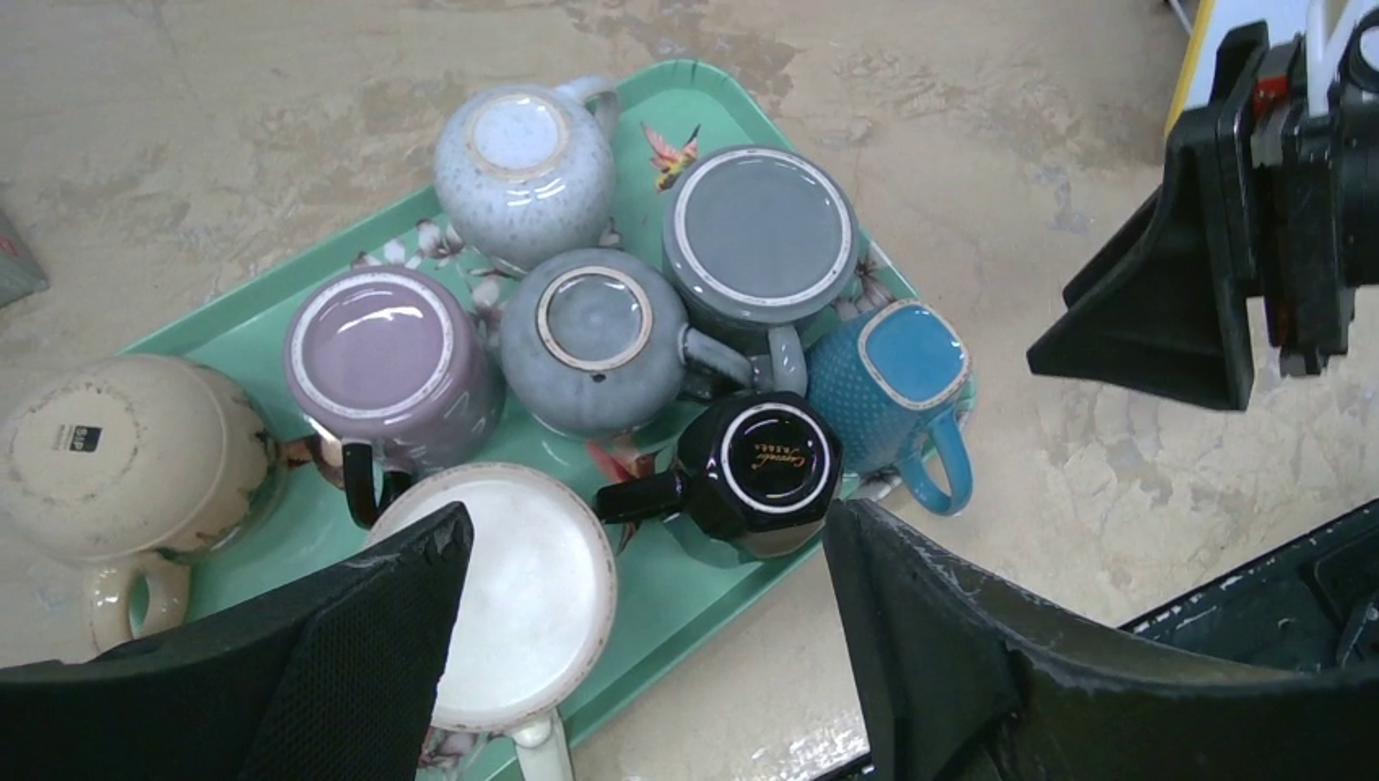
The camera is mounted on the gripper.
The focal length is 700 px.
- Determine the physical width of the large grey mug at x=758, y=226.
A. 5 centimetres
B. 9 centimetres
- B.
- Distance of the green tray from the lens?
A. 38 centimetres
B. 83 centimetres
- A.
- What's the range from the camera to the black mug at x=753, y=475?
A. 29 centimetres
B. 17 centimetres
C. 10 centimetres
- A.
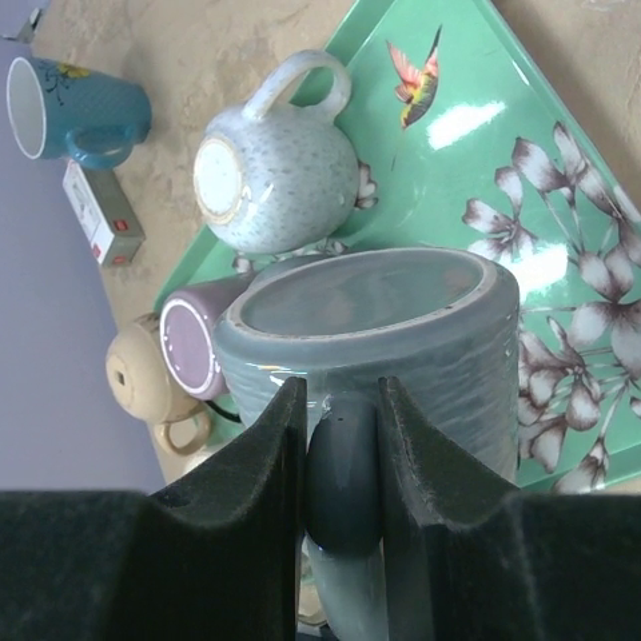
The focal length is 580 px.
- Determine the physical width of the cream mug at x=274, y=163.
A. 5 centimetres
B. 10 centimetres
C. 44 centimetres
D. 21 centimetres
- B.
- Distance of the cream mug at x=274, y=163 from the lens?
A. 3 centimetres
B. 33 centimetres
C. 7 centimetres
D. 15 centimetres
- B.
- What's the range from the camera to the green tray?
A. 48 centimetres
B. 18 centimetres
C. 29 centimetres
D. 11 centimetres
- C.
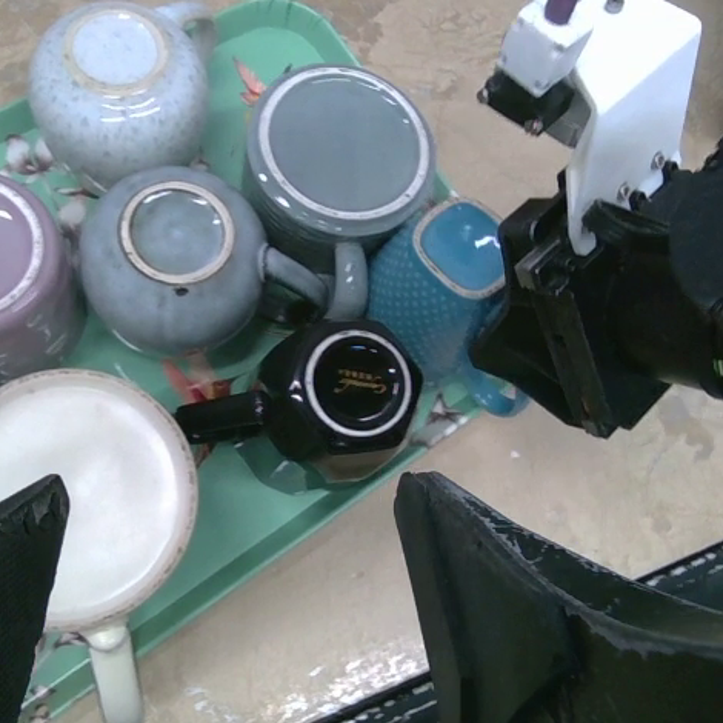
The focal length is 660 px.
- Distance of the black mug at x=322, y=408 from the lens?
A. 10 centimetres
B. 28 centimetres
C. 17 centimetres
D. 45 centimetres
- B.
- What's the range from the camera to the large grey mug at x=340, y=176?
A. 73 centimetres
B. 34 centimetres
- B.
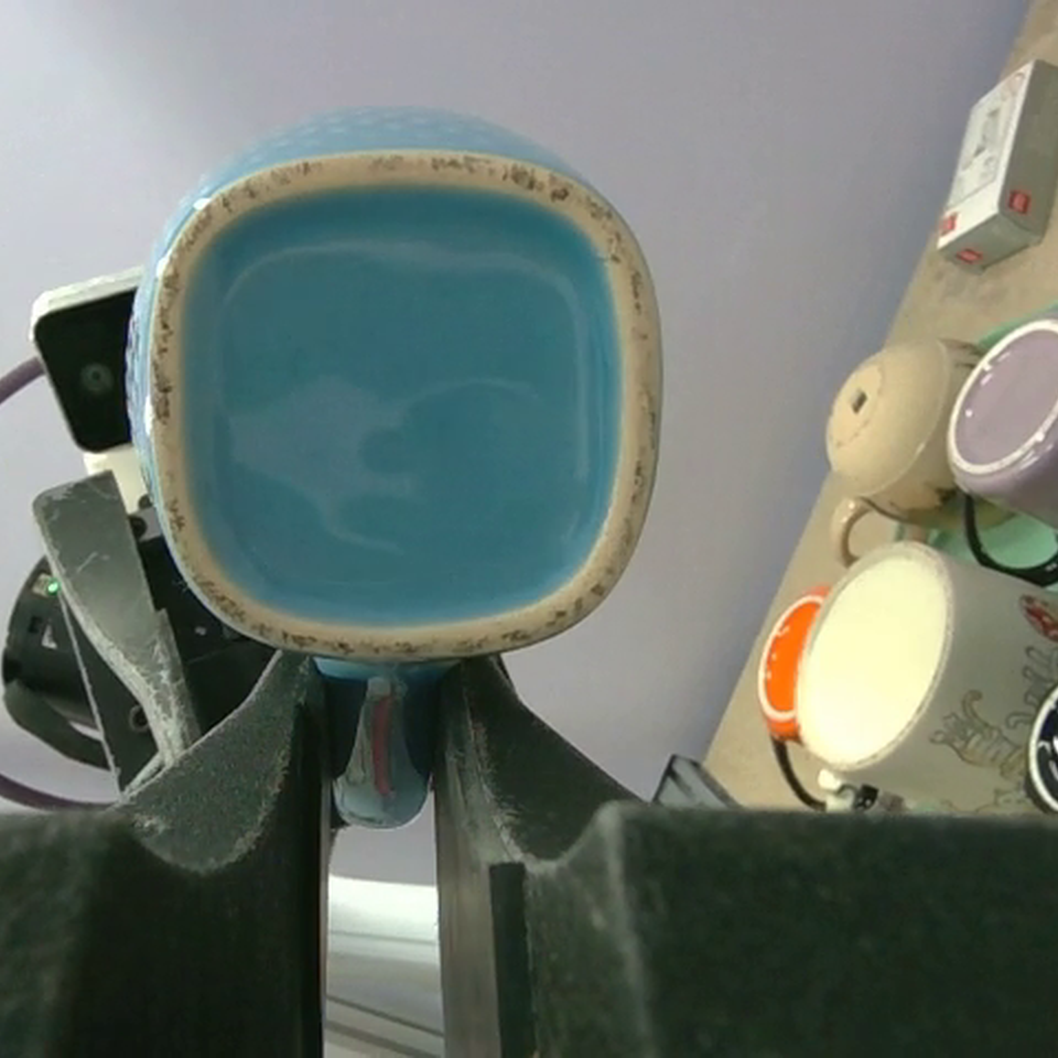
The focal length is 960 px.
- Distance of the mug at x=395, y=380 from the lens?
A. 9 centimetres
B. 5 centimetres
C. 7 centimetres
- A.
